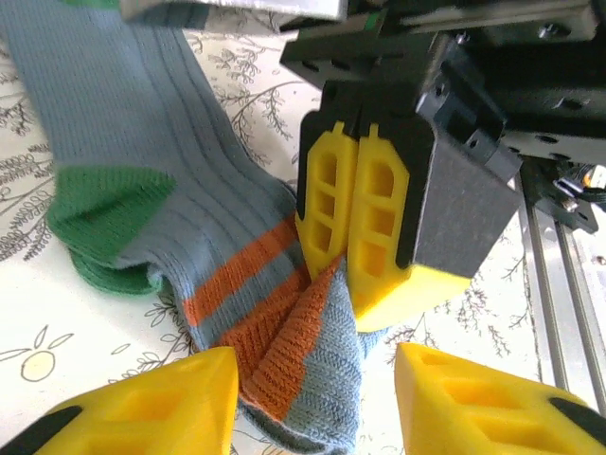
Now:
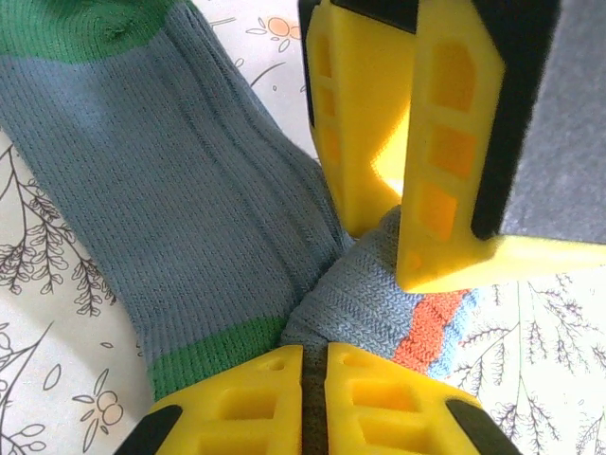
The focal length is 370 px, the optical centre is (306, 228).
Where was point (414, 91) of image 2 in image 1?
moved
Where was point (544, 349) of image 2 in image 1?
[448, 308]
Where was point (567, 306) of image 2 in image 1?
[475, 292]
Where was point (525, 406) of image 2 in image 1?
[421, 334]
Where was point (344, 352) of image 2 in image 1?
moved
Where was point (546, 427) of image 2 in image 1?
hidden
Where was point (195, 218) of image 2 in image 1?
[221, 123]
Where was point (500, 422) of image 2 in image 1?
on the gripper
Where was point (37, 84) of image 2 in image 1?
[150, 32]
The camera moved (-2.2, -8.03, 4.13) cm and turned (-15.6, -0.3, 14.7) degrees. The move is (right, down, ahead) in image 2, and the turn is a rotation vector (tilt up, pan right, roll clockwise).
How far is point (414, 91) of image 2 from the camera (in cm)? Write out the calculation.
In image 1: it moved, so can't triangulate
Estimated depth: about 6.4 cm
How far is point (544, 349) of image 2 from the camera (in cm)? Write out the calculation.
In image 1: (448, 308)
Lens distortion: small
With the camera's turn undone = (448, 308) rotated by (15.6, 0.3, -14.7) degrees = (452, 169)
Shift in y = 169 - 349 = -180 px
Pixels from centre = 169 - 228 = -59 px
Depth = (focal length * move down - pixels from centre * move ahead) / shift = (370 * (-8.03) - (-59) * 4.13) / (-180) = (-2971.1 - (-243.67)) / (-180) = -2727.43 / (-180) = 15.2 cm
